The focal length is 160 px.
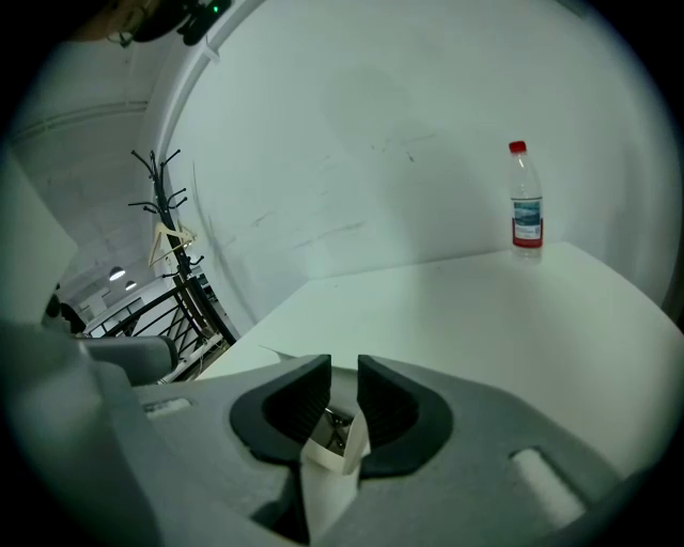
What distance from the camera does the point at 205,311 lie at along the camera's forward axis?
748mm

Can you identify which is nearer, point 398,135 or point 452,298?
point 452,298

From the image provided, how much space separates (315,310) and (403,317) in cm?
21.3

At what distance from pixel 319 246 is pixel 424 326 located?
41.1 centimetres

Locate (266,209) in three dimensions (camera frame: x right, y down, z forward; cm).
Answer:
(-29.4, -24.2, 57.4)

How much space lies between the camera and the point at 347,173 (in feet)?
1.31

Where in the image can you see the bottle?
(523, 197)

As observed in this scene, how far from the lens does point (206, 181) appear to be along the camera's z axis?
2.237 ft

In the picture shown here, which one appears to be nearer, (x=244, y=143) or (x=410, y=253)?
(x=410, y=253)

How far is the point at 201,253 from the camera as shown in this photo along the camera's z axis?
1063 millimetres

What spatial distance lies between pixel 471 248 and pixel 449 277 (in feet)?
0.40

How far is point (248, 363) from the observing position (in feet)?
0.88

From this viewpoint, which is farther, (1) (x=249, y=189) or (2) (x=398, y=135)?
(1) (x=249, y=189)

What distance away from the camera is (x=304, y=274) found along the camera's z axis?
0.62 m

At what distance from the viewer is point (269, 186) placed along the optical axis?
522 millimetres

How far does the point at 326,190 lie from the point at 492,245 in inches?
18.53

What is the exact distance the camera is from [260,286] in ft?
2.66

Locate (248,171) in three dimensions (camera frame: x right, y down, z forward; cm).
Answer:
(-37.6, -40.4, 53.5)
